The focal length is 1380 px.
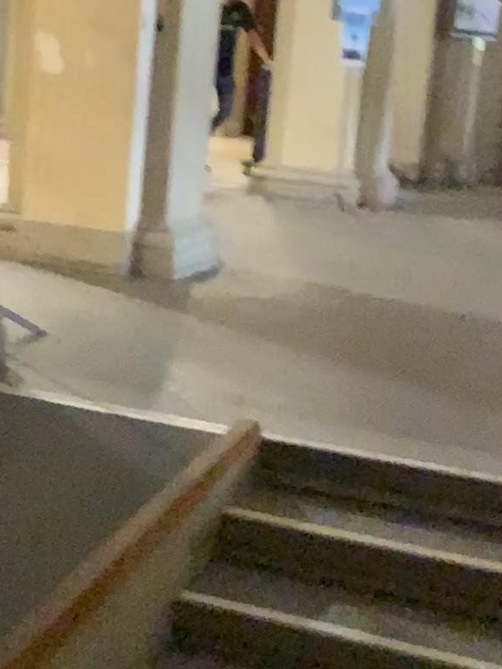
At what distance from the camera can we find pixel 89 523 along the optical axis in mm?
3446

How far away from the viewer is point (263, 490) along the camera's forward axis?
4040 mm

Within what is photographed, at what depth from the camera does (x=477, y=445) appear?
429cm

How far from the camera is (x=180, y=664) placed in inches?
139

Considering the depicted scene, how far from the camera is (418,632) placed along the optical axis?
141 inches
